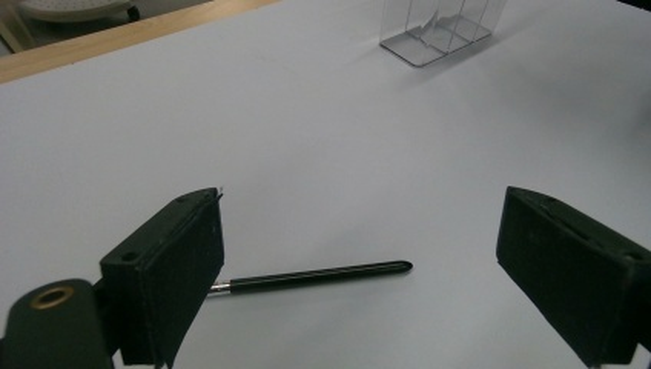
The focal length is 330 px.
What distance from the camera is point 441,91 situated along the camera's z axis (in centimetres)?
30.2

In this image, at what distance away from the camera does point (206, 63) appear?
0.32 metres

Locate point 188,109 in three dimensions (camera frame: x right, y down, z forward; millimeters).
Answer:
(-116, -62, 279)

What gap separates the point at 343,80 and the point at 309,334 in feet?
0.73

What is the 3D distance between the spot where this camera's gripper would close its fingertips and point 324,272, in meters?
0.09

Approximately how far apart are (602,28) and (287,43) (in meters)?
0.36

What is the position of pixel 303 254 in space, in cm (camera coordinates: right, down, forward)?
(-1.4, 4.2, 20.0)

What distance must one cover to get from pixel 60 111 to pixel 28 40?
1452 millimetres

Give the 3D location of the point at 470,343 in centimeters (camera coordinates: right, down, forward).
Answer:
(7.4, 8.2, 17.0)

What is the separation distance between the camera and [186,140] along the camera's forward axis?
0.26m

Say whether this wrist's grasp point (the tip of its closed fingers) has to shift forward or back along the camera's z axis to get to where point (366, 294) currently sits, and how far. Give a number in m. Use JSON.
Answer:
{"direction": "forward", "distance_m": 0.072}

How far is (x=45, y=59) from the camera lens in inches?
13.83

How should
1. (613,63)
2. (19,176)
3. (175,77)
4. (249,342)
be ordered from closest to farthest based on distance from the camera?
(249,342) → (19,176) → (175,77) → (613,63)

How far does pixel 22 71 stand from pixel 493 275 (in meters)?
0.46

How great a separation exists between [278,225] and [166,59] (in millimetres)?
225

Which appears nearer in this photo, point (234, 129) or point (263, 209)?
point (263, 209)

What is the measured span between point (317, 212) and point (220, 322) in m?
0.09

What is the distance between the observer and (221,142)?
0.26 metres

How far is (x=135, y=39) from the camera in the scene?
0.38 meters

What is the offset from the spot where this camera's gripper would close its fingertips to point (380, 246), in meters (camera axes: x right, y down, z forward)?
(0.023, 0.031, 0.090)

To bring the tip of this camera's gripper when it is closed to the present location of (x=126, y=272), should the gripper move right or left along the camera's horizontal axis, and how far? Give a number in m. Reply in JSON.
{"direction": "left", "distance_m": 0.045}

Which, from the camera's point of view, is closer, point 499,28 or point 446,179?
point 446,179

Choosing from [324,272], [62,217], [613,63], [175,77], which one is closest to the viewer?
[324,272]

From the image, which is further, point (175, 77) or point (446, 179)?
point (175, 77)

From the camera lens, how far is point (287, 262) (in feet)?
0.64

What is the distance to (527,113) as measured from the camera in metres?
0.29

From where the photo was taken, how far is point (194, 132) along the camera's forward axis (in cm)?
26.3
